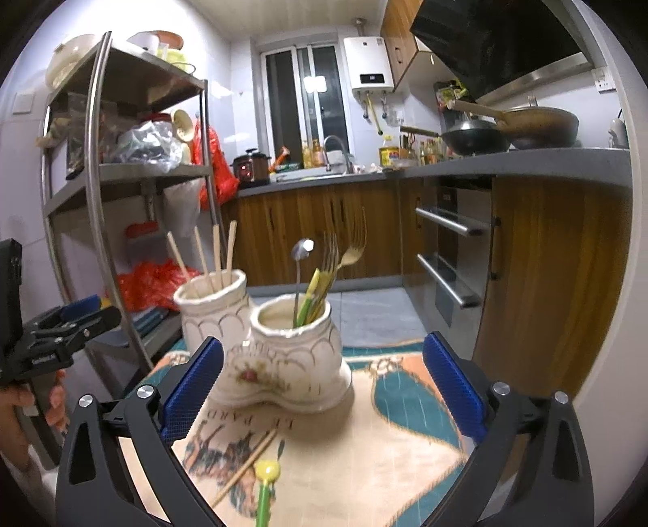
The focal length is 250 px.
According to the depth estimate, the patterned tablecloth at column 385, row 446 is 7.6 inches from the camera.
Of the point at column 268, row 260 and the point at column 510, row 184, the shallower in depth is the point at column 510, row 184.
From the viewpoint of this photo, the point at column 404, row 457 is 6.9 inches away.
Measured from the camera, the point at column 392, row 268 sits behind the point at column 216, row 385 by 55.6 inches.
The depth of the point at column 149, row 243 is 30.2 inches.
